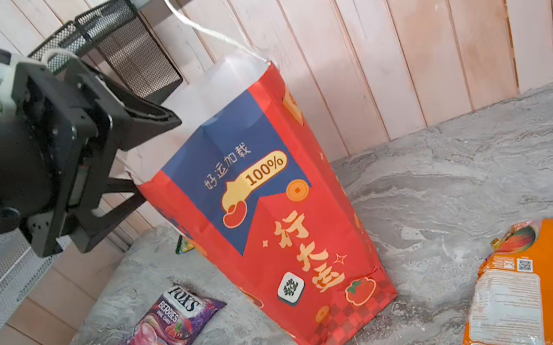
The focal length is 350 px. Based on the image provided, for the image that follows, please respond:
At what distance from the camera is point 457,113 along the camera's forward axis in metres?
0.55

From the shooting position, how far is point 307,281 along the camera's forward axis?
0.33 metres

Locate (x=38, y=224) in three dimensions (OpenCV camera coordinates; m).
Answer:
(-0.152, 0.033, 0.238)

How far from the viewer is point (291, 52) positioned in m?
0.57

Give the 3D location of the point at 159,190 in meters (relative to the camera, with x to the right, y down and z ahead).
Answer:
(-0.080, 0.013, 0.250)

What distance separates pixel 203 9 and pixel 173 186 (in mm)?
404

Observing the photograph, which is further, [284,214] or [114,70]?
[114,70]

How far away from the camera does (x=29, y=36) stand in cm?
66.9

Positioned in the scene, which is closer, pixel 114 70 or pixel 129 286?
pixel 114 70

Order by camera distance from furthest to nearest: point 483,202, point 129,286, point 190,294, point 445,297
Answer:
point 129,286, point 190,294, point 483,202, point 445,297

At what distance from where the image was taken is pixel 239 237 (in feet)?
0.94

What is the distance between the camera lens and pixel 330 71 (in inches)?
22.59

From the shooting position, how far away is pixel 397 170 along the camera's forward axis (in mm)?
537

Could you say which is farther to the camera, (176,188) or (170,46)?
(170,46)

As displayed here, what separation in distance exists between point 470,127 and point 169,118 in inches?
17.70

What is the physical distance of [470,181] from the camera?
17.34 inches

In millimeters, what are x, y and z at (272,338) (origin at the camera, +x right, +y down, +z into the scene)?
(-6, 200, 433)

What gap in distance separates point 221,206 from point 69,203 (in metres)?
0.10

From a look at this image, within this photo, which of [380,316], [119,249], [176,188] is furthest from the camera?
[119,249]

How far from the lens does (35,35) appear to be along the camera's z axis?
2.187 feet

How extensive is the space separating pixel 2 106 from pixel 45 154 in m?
0.07

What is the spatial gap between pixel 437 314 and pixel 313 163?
20.1 cm

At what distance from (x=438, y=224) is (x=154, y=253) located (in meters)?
0.61
